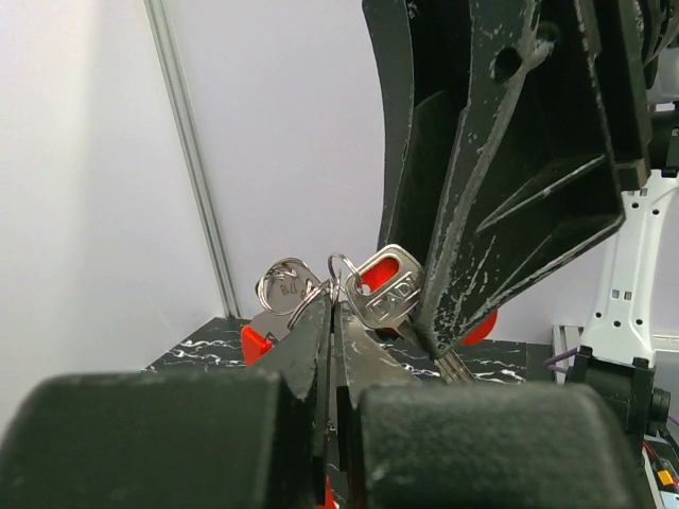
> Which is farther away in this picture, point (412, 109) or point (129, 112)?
point (129, 112)
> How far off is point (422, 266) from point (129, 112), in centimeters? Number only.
82.2
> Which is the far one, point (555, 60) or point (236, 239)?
point (236, 239)
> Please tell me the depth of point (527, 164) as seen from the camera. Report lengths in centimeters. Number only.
12.5
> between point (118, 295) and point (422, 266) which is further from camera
point (118, 295)
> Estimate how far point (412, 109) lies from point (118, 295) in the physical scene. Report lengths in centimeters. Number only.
78.7
